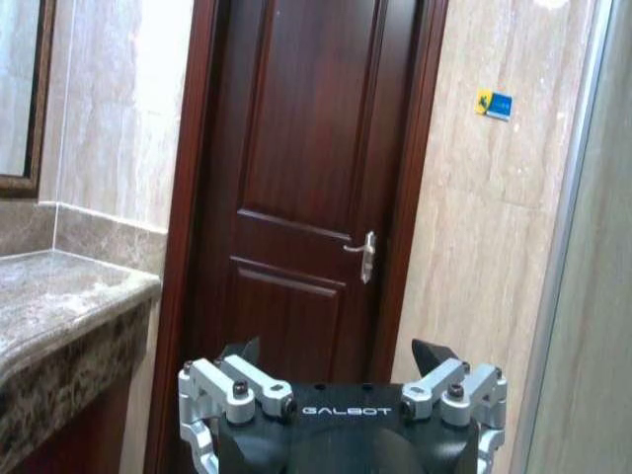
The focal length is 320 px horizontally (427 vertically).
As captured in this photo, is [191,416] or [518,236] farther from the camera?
[518,236]

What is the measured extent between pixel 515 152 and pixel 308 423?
124.9cm

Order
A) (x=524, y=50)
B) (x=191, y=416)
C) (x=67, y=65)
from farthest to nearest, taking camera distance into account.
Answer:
(x=524, y=50) > (x=67, y=65) > (x=191, y=416)

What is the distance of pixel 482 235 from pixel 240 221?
2.842 ft

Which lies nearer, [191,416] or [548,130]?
[191,416]

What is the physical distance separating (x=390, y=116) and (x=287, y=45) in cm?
42.3

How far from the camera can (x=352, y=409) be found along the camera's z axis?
0.408 ft

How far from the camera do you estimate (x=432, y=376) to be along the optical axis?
0.14 metres

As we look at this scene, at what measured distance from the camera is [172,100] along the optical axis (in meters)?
1.06

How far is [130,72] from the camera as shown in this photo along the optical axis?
1049 mm

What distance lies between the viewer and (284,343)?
119.6 cm

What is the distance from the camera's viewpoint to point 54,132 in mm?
1020

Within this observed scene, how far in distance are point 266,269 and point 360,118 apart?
0.55 m

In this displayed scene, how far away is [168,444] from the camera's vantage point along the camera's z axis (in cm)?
112.6

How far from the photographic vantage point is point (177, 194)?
1.05 metres

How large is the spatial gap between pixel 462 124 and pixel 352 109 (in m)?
0.39

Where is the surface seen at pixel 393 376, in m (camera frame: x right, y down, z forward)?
(0.250, 0.354, 1.107)

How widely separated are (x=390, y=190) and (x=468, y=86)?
373 millimetres

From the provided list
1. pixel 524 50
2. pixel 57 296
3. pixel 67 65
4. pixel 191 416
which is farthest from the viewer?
pixel 524 50

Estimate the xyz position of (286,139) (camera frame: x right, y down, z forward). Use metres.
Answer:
(-0.127, -0.278, 1.174)

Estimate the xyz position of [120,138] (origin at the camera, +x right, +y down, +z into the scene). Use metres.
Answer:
(-0.667, -0.254, 1.053)

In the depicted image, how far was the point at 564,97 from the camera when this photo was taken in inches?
44.19

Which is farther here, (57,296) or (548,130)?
(548,130)
